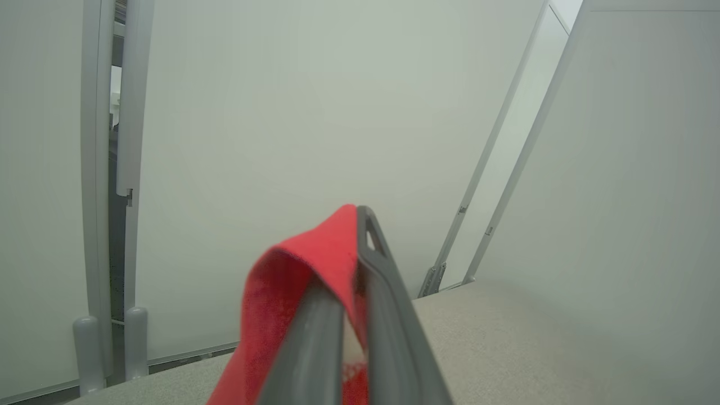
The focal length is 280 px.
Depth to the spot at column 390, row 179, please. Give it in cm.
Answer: It's about 79.6 centimetres away.
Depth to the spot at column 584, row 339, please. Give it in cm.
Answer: It's about 63.6 centimetres away.
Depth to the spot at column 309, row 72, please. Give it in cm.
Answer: It's about 53.3 centimetres away.
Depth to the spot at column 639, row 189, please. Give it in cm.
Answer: It's about 65.4 centimetres away.
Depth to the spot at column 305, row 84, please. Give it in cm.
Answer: It's about 54.0 centimetres away.
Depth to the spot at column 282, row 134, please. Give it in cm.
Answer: It's about 56.1 centimetres away.
